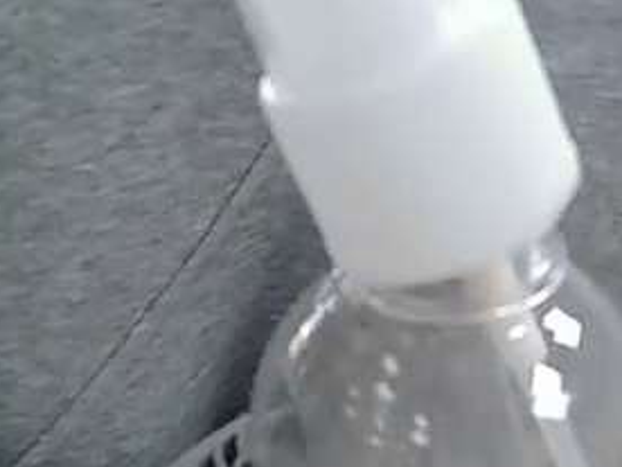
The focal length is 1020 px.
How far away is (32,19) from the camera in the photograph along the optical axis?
281 millimetres

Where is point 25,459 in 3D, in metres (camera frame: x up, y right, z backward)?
(-0.067, -0.084, -0.317)

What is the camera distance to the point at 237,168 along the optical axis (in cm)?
29.7

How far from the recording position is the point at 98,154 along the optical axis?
0.970ft

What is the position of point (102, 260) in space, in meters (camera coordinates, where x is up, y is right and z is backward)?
(-0.008, -0.061, -0.308)

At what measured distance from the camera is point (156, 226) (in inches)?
11.98

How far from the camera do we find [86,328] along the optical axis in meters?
0.316

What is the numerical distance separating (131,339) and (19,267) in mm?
39

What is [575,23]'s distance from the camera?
0.879 ft

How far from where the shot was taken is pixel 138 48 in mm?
284

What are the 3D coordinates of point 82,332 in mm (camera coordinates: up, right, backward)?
(-30, -68, -317)

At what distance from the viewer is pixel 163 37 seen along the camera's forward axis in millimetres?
283

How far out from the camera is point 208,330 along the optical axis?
31.9 centimetres
